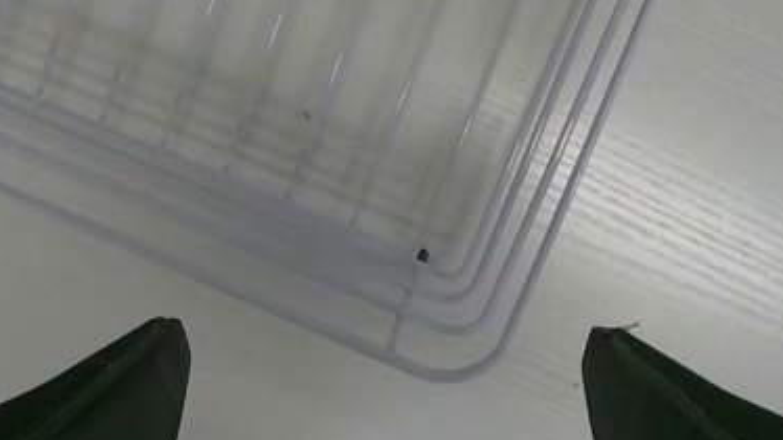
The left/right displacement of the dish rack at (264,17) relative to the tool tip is 5cm left.
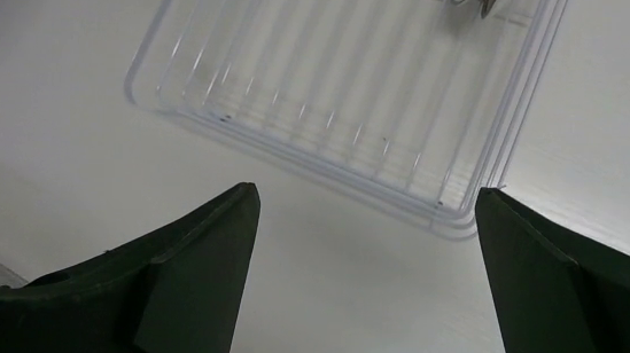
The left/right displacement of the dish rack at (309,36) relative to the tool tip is 6cm left.
